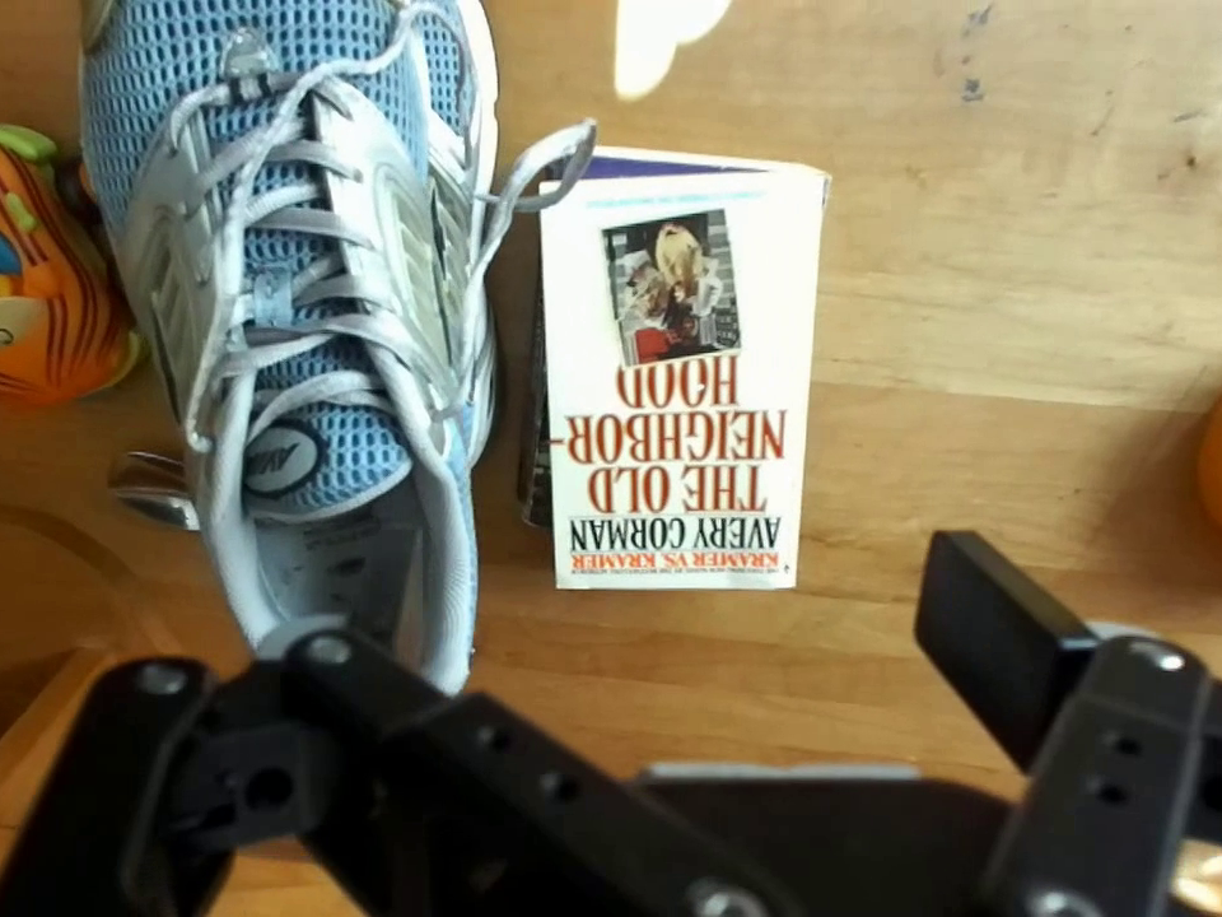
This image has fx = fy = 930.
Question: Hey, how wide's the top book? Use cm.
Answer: 10.7 centimeters

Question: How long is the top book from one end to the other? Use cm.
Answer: 18.4 centimeters

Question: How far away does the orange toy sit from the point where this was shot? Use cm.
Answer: 38.6 centimeters

